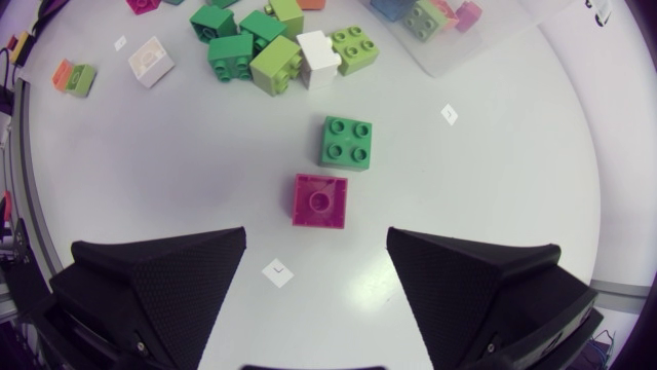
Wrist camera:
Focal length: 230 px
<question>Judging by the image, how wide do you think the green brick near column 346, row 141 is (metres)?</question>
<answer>0.033 meters</answer>
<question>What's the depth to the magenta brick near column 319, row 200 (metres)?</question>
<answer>0.146 meters</answer>
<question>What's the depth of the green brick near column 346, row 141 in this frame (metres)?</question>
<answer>0.149 meters</answer>
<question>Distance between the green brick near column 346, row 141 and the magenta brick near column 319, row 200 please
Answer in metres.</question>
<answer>0.042 meters</answer>
